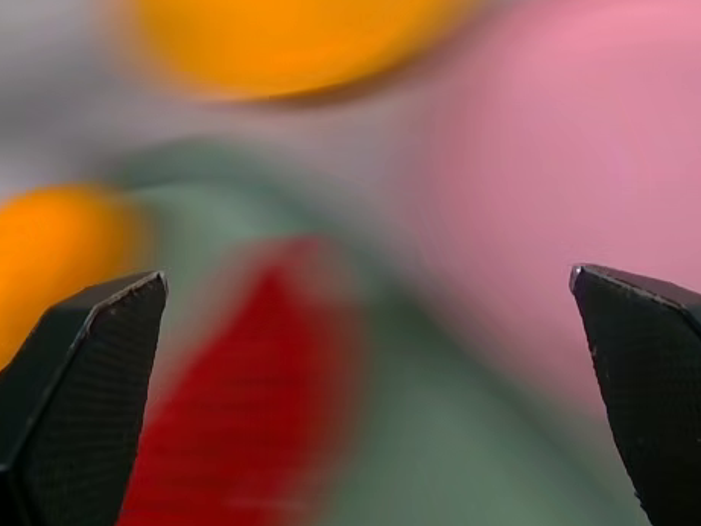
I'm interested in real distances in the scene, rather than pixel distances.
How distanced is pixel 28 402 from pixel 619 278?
0.081 metres

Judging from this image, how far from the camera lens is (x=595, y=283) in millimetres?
98

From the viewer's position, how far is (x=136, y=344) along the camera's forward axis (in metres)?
0.087

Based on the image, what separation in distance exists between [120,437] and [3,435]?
0.024 metres

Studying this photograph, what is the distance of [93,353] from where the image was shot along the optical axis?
0.070 metres

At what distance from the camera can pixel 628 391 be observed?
8.9 cm

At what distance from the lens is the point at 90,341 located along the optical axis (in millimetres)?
70

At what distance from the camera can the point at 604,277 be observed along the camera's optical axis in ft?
0.314

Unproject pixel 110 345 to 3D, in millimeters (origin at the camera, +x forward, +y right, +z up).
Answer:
(76, -31, -11)

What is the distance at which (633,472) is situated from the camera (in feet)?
0.285

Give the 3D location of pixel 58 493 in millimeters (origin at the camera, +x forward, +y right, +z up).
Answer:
(62, -31, -24)

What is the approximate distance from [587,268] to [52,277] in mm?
195

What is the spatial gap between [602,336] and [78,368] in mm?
76

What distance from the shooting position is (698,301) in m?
0.079

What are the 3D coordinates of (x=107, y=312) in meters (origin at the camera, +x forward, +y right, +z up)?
(0.075, -0.031, -0.006)

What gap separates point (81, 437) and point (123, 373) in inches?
0.60

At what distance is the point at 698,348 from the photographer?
0.073 meters
